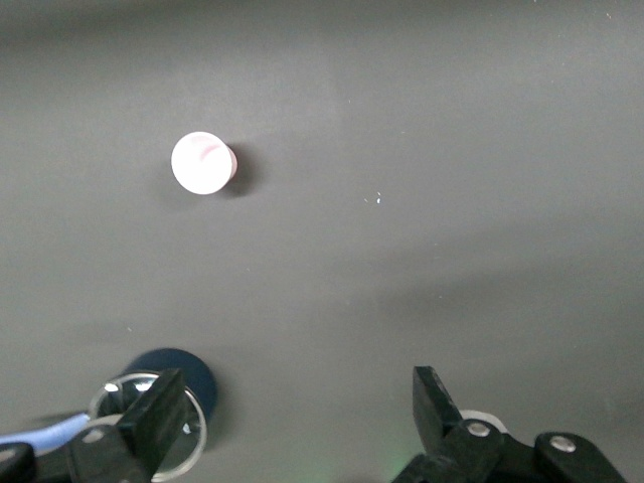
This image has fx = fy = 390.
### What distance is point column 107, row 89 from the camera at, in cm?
Roughly 55.2 centimetres.

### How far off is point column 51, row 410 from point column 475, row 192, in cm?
Around 78.7 centimetres, point to point.

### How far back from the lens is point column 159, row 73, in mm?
Roughly 548 millimetres.

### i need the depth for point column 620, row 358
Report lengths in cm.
Maybe 64.6 centimetres.

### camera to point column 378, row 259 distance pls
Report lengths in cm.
I'd estimate 60.8 centimetres.

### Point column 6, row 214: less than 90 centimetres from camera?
yes

